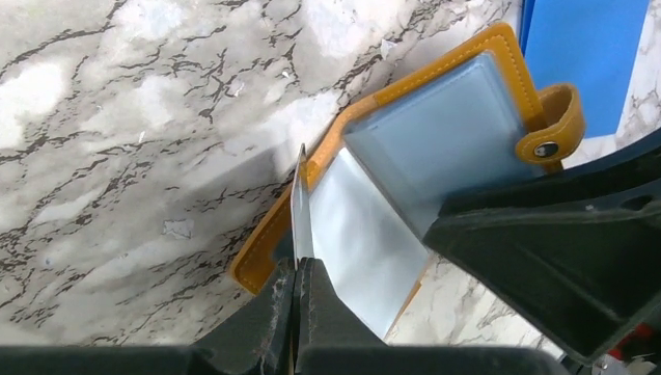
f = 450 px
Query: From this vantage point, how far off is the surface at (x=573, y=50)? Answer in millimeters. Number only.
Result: 306
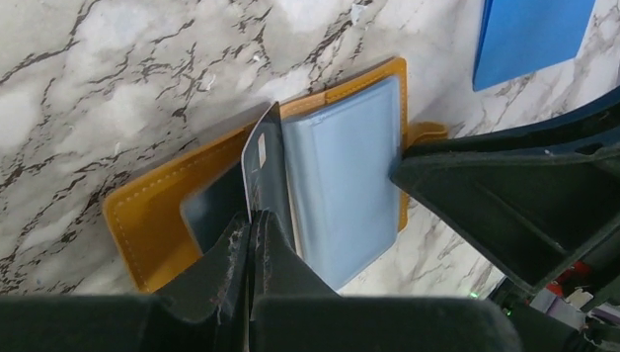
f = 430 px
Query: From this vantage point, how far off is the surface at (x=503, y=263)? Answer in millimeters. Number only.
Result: 202
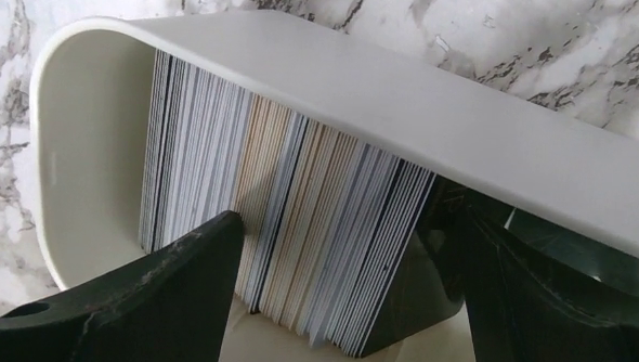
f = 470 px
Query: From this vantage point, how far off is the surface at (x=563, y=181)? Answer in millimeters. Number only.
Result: 96
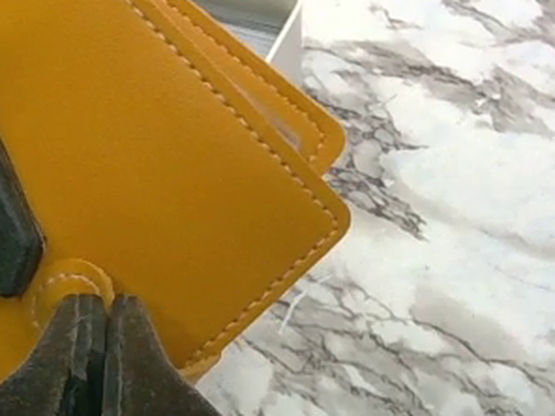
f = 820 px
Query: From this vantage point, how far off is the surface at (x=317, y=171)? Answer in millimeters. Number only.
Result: 157
